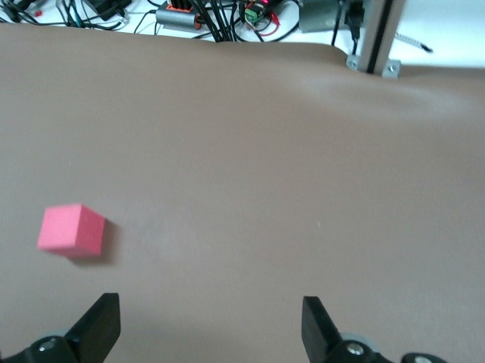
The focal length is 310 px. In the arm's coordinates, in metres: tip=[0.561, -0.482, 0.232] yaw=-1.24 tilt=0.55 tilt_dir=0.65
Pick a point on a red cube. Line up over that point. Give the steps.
Red cube: pixel (70, 230)
Where the gripper would land: (262, 327)
Gap right in the image ~ -0.244 m
Gap up in the image ~ 0.123 m
Image right, in the arm's axes = (cos(yaw), sin(yaw)) = (cos(-1.24), sin(-1.24)) = (0.325, -0.946)
Image up, in the arm's axes = (-sin(yaw), cos(yaw)) = (0.946, 0.325)
Move = gap right * image right + gap up * image up = -0.244 * (0.325, -0.946) + 0.123 * (0.946, 0.325) = (0.037, 0.271) m
Target = tip + move = (0.561, -0.482) + (0.037, 0.271) = (0.598, -0.211) m
Length of the move = sqrt(0.037**2 + 0.271**2) = 0.274 m
Lined up before the move (within 0.02 m)? 0.274 >= 0.02, so no
